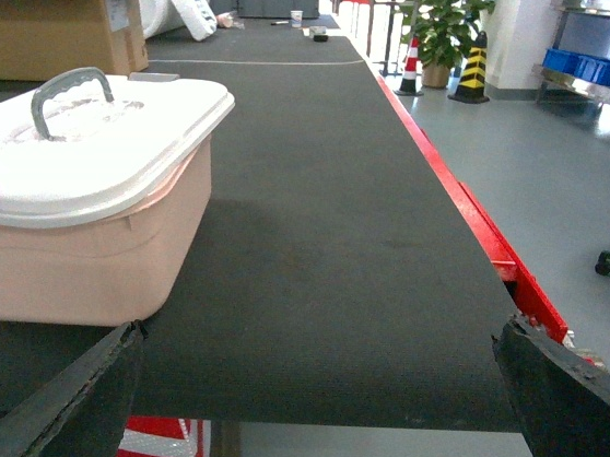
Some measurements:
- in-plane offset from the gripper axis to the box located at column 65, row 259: left 0.18m / down 0.12m
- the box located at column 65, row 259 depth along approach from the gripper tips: 0.21m
